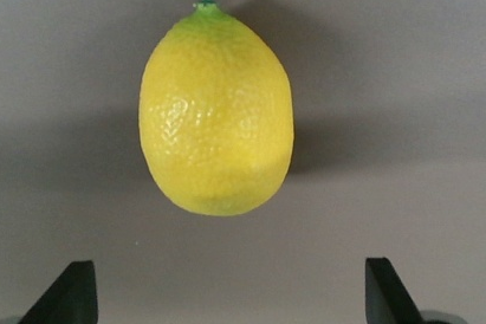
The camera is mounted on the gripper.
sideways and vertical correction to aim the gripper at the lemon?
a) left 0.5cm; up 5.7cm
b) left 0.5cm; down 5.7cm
a
